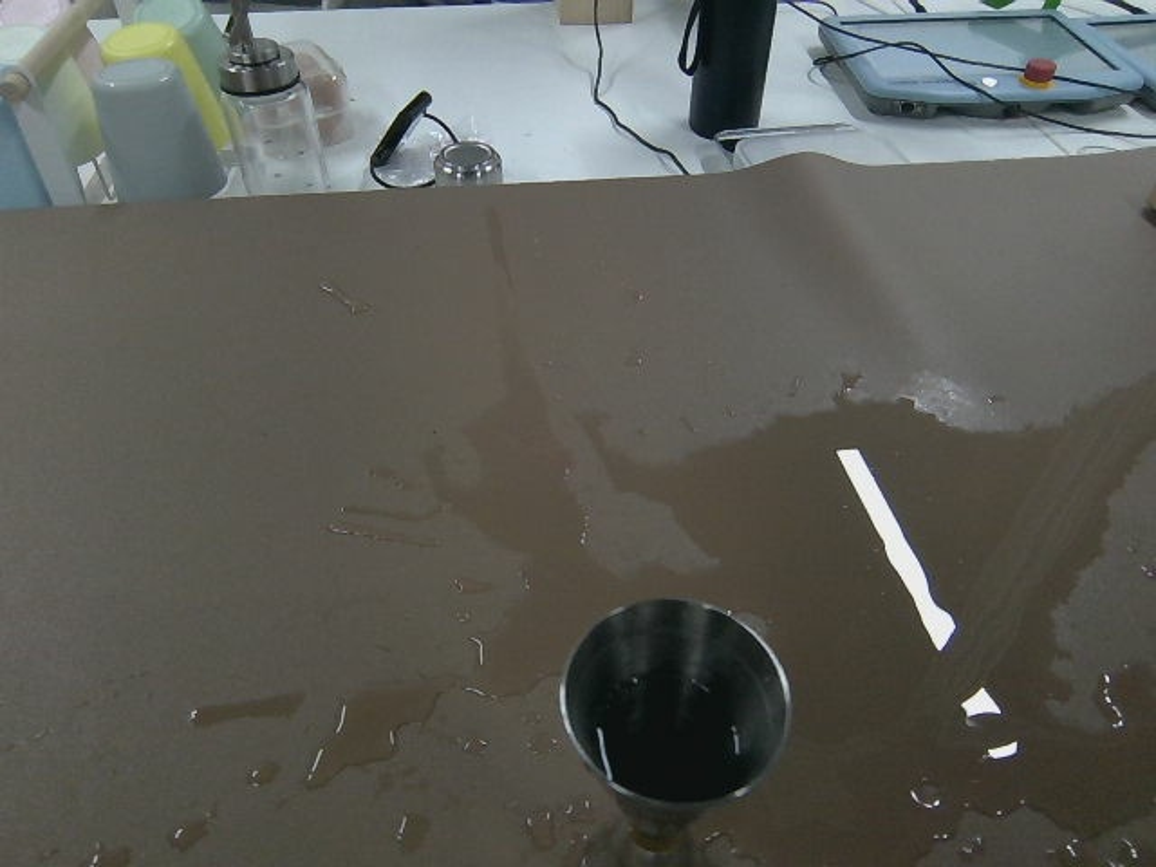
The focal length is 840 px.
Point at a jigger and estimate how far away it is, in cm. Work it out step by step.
Position in the image: (676, 696)
Opposite edges: (635, 604), (717, 805)
Size in the image = √((717 − 635)² + (805 − 604)²) = 217 px
Real size ≈ 4.9 cm
Distance = focal length × real size / size in the image = 840 × 4.9 / 217 = 19.0 cm
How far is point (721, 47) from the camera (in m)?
0.776
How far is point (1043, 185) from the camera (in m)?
0.563
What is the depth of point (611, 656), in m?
0.190
